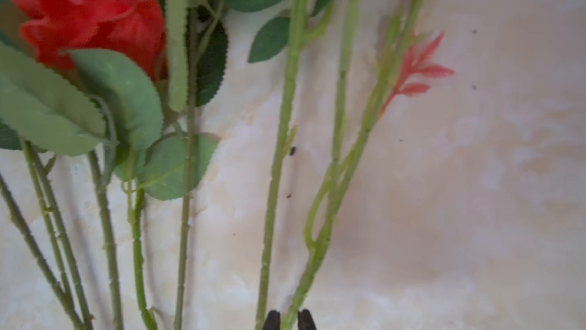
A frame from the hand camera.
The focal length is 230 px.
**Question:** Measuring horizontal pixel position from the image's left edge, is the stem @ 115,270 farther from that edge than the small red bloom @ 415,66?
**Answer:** no

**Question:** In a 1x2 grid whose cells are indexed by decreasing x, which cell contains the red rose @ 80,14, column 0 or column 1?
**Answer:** column 1

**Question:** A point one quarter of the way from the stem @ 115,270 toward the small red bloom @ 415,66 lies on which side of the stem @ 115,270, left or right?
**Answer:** right

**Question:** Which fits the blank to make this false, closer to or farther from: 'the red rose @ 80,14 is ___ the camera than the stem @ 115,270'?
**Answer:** farther from

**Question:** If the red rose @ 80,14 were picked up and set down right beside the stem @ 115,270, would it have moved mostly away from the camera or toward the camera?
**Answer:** away from the camera

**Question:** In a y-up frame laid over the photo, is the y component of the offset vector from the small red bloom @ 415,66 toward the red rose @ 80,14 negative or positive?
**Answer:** positive

